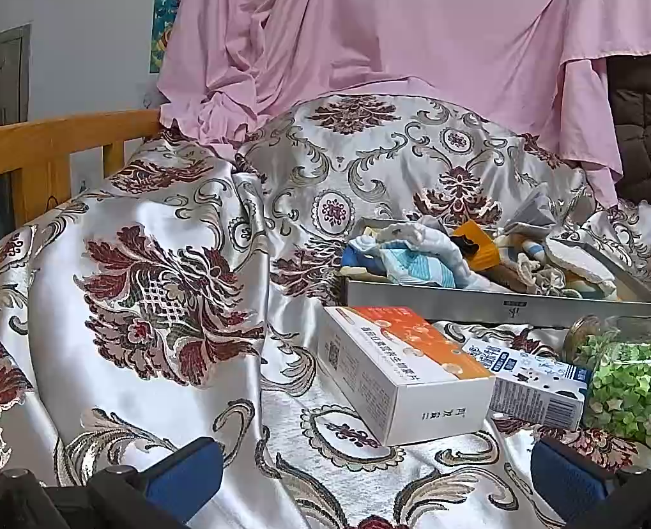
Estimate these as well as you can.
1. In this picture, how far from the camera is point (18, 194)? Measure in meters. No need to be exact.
It's about 0.53 meters away.
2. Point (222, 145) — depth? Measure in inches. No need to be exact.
Close to 33 inches.
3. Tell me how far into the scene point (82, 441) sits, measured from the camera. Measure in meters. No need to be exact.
0.19 meters.
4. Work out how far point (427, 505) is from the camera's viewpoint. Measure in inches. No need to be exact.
8 inches, roughly.
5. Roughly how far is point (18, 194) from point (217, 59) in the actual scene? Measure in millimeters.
roughly 823 millimeters
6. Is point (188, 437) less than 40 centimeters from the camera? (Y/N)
Y
